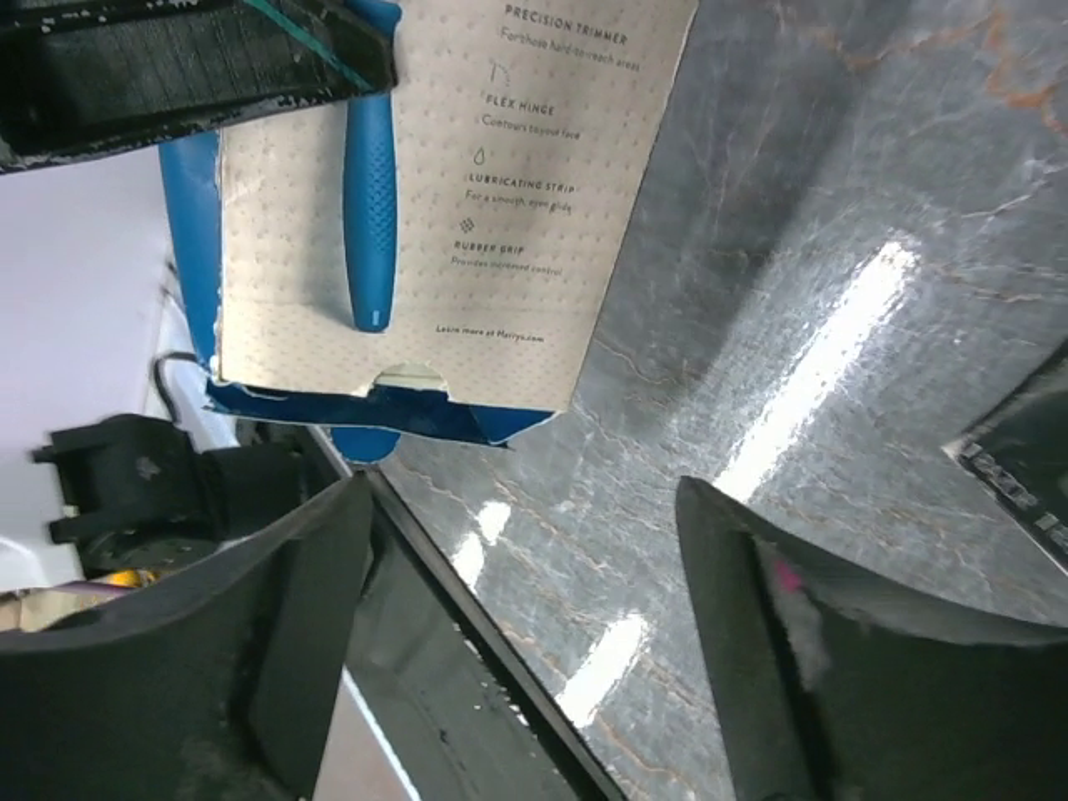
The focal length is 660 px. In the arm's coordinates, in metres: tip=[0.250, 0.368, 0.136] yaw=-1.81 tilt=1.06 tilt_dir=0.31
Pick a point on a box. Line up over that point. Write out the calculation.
Box: at (528, 107)
Spot straight below the gripper: (753, 449)
Offset right in the picture ≈ -0.012 m
Offset up in the picture ≈ 0.095 m
Picture right, in the arm's axes = (cos(yaw), sin(yaw)) = (cos(-1.81), sin(-1.81)) = (-0.237, -0.972)
Picture up, in the arm's axes = (-sin(yaw), cos(yaw)) = (0.972, -0.237)
Move = offset right · picture right + offset up · picture up = -0.012 · (-0.237, -0.972) + 0.095 · (0.972, -0.237) = (0.095, -0.011) m
Goal = tip + move = (0.250, 0.368) + (0.095, -0.011) = (0.345, 0.357) m
Length of the move = √(0.095² + (-0.011)²) = 0.096 m
Already lined up (within 0.02 m)? 0.096 ≥ 0.02, so no
